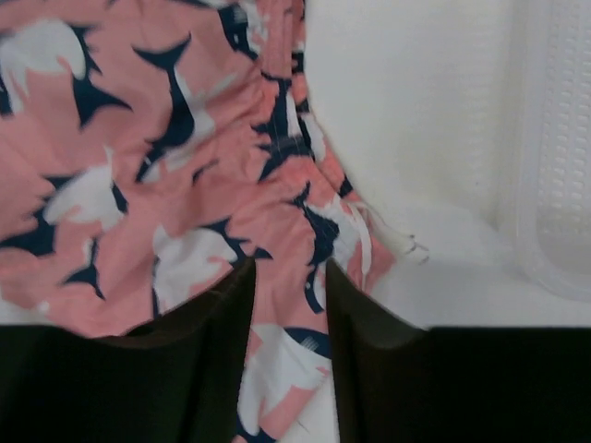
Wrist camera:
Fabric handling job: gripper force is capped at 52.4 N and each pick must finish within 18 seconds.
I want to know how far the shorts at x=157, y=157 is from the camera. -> 29.7 centimeters
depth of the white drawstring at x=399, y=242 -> 30.8 centimeters
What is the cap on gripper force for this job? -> 52.4 N
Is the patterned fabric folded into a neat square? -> No, the fabric is lying loose and wrinkled.
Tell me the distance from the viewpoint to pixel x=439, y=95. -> 31.9 centimeters
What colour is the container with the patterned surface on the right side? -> The container on the right is white.
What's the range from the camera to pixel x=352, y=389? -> 7.0 centimeters
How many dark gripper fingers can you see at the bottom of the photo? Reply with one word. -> Two
